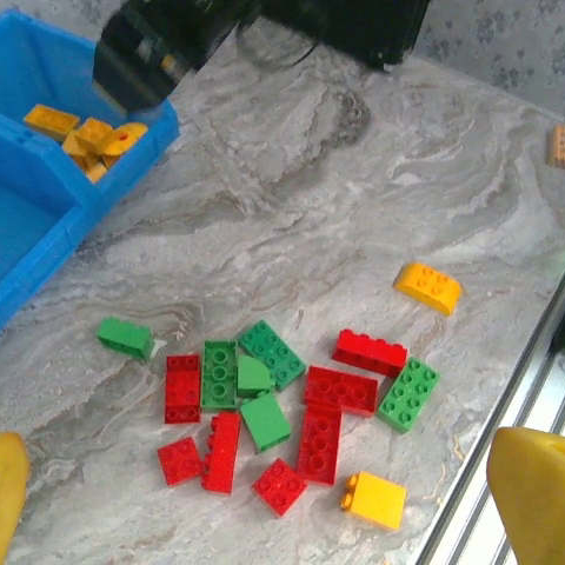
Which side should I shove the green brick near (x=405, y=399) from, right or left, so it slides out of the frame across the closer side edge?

Left.

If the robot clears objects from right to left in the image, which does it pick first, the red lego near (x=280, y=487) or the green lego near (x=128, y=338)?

The red lego.

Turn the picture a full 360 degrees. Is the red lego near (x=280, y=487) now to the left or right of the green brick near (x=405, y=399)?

Left.

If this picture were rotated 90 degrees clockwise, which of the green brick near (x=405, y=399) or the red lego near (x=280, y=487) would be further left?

The red lego.

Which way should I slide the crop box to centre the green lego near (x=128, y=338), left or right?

Left.

